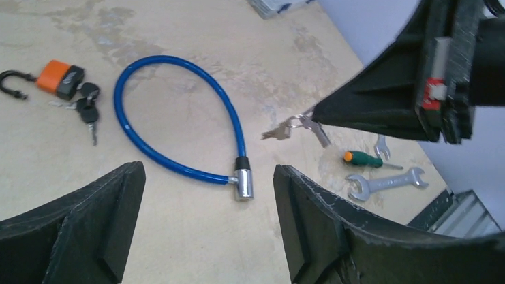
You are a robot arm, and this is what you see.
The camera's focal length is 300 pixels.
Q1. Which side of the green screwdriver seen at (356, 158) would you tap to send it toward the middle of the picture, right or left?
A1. right

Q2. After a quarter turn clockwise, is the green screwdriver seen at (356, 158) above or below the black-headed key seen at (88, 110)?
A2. below

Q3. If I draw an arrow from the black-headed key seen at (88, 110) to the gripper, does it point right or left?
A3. right

